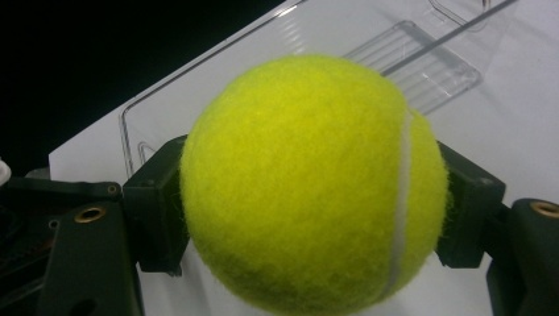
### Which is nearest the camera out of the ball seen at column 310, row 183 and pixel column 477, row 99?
The ball seen at column 310, row 183.

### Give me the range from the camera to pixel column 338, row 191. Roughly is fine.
Around 6 cm.

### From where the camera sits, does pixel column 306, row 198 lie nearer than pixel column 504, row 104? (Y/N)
Y.

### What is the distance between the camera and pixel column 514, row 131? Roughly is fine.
Pixel column 514, row 131 sits about 19 cm away.

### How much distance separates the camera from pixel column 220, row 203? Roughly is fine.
6 cm, roughly.

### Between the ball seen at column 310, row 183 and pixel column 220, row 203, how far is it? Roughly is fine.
roughly 2 cm

